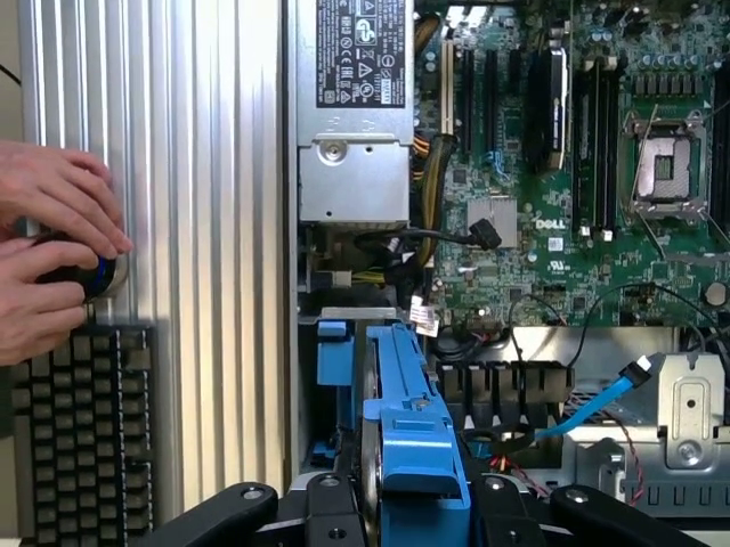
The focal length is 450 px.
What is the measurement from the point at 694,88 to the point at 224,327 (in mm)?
482

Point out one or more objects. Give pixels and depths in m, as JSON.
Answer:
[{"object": "keyboard", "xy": [80, 433], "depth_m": 0.400}]

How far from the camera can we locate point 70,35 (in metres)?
0.420

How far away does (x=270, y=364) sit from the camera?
43.2cm

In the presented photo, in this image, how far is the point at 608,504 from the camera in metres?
0.095

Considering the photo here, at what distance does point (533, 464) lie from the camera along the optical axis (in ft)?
1.096

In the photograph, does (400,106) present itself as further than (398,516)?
Yes

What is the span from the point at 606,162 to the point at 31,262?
471 mm

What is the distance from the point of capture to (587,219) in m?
0.390

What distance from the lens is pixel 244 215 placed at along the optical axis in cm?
42.6

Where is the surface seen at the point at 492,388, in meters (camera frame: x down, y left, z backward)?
(0.083, -0.097, -0.340)

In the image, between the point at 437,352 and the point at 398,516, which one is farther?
the point at 437,352

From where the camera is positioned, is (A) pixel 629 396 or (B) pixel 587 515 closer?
(B) pixel 587 515

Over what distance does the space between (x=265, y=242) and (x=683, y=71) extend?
1.344ft

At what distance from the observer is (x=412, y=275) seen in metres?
0.345

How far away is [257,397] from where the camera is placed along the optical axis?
43.3 cm

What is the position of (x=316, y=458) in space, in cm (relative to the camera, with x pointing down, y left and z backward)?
(12.7, 3.4, -31.6)

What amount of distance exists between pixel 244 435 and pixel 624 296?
381 millimetres
